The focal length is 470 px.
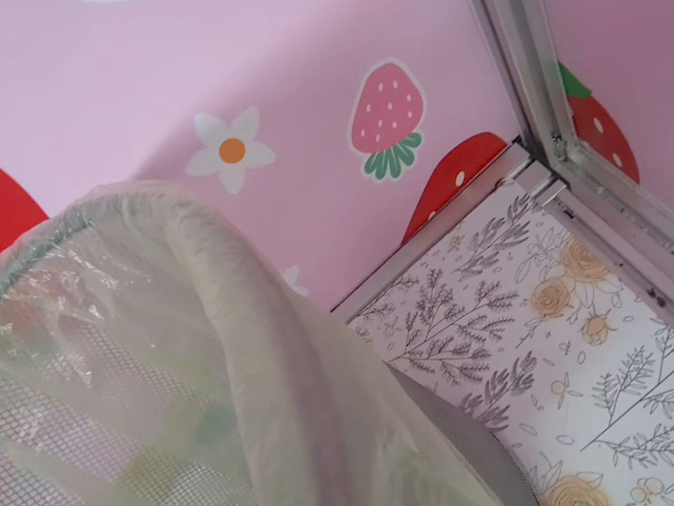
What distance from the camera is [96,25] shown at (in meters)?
0.27

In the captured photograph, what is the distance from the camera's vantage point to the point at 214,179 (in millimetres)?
356

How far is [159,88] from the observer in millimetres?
304

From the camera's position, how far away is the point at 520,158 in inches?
17.34

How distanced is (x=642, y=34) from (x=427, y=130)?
171mm

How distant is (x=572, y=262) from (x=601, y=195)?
8.0 cm

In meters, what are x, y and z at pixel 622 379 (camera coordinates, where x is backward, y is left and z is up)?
(-0.310, -0.194, -0.081)

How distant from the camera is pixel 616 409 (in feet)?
1.00

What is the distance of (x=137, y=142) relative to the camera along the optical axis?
12.49 inches

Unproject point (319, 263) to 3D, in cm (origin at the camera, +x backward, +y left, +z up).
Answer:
(-45.0, 1.6, -1.1)

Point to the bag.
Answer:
(267, 332)

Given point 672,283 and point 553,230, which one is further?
point 553,230

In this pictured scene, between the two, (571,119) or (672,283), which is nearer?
(672,283)

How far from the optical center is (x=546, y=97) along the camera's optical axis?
15.52 inches

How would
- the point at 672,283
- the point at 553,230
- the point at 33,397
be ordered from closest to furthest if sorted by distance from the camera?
the point at 33,397 → the point at 672,283 → the point at 553,230

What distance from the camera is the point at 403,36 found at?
346mm

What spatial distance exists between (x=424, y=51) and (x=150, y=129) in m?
0.20

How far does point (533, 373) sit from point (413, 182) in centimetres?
18.7
